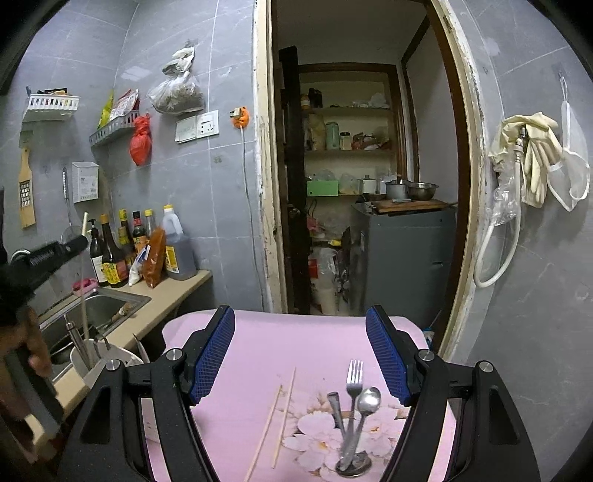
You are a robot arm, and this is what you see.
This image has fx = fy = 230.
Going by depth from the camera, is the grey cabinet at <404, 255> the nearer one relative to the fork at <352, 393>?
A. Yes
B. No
B
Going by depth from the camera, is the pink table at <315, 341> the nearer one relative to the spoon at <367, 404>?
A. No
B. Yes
A
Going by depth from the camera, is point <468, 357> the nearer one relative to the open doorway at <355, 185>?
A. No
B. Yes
B
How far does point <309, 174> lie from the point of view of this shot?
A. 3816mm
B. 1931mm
B
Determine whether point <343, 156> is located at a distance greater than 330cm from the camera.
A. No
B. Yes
A
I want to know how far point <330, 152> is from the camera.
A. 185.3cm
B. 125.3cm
A
